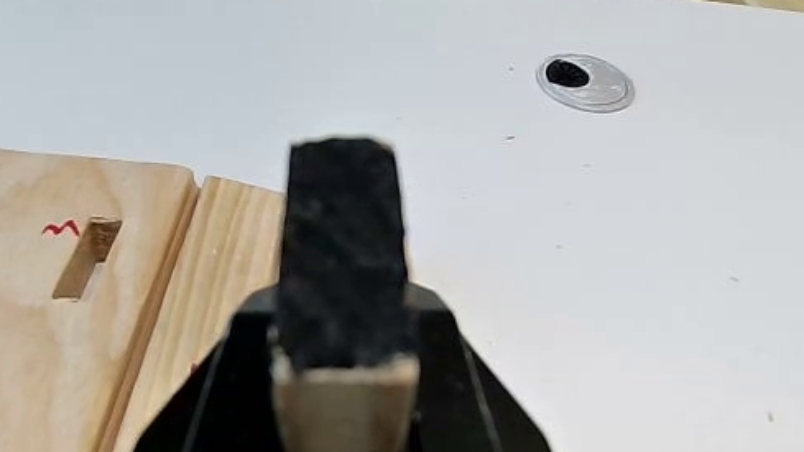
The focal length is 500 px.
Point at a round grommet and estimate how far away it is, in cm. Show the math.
Pixel: (582, 83)
Edge pixels: (538, 71), (633, 94)
Size in the image = √((633 - 538)² + (94 - 71)²) = 98 px
Physical size ≈ 5.8 cm
Distance = focal length × physical size / size in the image = 500 × 5.8 / 98 = 29.6 cm
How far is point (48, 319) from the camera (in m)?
0.16
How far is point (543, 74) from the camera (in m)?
0.31
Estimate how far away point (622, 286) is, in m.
0.22
